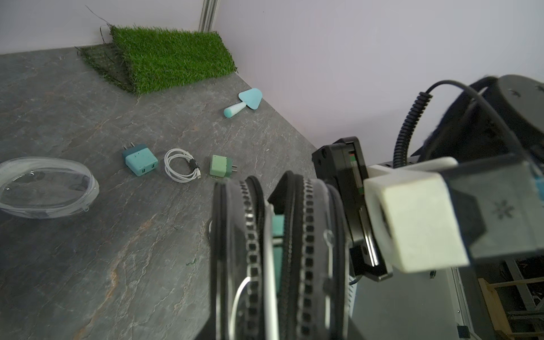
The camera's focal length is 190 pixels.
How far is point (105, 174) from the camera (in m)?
0.34
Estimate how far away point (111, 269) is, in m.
0.28
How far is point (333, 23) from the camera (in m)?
0.55
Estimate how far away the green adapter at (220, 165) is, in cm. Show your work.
True span ~ 5.3 cm
Edge pixels: (210, 164), (233, 168)
Apparent span = sqrt((233 - 210)**2 + (168 - 164)**2) = 23 px
Depth = focal length * true span / apparent span = 190 * 5.3 / 23 = 43.8 cm
